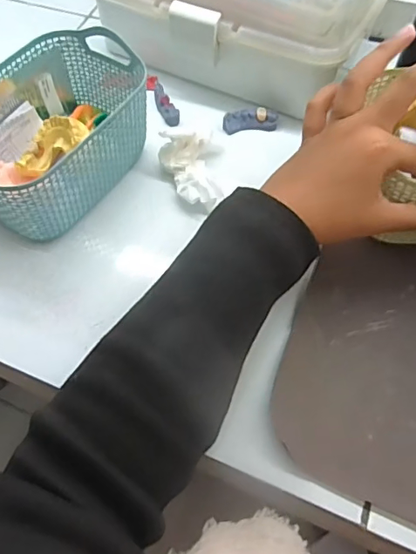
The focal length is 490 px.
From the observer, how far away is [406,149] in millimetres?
305

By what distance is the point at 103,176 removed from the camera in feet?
1.296

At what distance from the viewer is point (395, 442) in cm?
32.5

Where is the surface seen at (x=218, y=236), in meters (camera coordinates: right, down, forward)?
(0.006, -0.026, 0.305)

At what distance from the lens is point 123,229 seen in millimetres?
404

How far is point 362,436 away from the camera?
0.326 m

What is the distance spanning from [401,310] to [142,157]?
25.0cm

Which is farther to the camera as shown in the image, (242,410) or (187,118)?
(187,118)

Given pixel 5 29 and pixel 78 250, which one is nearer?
pixel 78 250

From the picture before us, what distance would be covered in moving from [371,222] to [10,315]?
0.264m

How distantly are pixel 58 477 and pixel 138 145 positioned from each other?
0.285 meters

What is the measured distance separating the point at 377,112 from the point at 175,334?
0.188 m

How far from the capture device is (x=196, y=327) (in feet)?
0.934

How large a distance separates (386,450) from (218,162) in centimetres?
26.1

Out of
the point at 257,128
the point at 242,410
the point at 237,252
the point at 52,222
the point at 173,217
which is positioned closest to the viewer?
the point at 237,252

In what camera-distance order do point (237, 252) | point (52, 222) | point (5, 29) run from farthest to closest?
1. point (5, 29)
2. point (52, 222)
3. point (237, 252)

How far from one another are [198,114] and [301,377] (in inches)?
10.60

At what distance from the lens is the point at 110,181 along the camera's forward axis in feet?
1.342

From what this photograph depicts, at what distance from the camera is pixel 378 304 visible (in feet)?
1.226

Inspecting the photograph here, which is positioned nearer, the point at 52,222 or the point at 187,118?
the point at 52,222

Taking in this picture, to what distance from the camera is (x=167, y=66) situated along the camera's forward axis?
0.494 meters

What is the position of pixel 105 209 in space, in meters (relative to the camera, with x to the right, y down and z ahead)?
(-0.089, -0.059, 0.411)

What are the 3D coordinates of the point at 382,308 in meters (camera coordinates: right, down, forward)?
(0.126, 0.022, 0.372)
